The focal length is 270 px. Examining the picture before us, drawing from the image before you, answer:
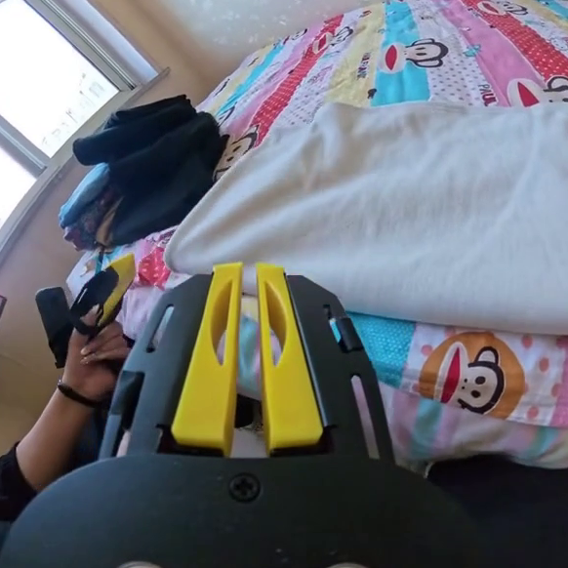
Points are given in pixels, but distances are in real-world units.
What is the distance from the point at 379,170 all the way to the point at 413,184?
4.9cm

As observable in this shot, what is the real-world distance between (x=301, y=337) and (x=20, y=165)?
1673mm

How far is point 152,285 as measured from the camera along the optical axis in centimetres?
41.8

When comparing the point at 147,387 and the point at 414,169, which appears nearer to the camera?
the point at 147,387

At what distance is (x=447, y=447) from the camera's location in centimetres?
17.1

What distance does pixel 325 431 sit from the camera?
0.210 feet

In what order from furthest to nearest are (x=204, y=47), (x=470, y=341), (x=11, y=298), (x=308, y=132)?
1. (x=204, y=47)
2. (x=11, y=298)
3. (x=308, y=132)
4. (x=470, y=341)

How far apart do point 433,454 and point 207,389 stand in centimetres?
21.1

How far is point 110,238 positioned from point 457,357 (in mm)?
732

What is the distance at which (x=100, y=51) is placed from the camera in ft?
3.46

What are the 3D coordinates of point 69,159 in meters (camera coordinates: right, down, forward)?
(-1.053, -0.632, 1.017)

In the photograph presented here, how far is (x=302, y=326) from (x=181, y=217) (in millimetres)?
498

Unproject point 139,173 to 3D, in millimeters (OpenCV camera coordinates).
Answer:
(-332, -260, 549)

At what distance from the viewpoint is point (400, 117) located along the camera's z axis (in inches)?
11.85

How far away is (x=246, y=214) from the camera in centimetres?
31.8

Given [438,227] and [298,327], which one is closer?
[298,327]

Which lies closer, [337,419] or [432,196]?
[337,419]

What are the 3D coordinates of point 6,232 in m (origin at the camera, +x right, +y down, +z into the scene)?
(-1.294, -0.242, 0.849)

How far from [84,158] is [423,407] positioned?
2.683 feet

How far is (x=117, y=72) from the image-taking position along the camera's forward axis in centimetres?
120.1

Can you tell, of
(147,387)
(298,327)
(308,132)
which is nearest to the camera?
(147,387)

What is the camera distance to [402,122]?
0.974 feet

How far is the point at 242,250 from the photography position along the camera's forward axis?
29.5cm
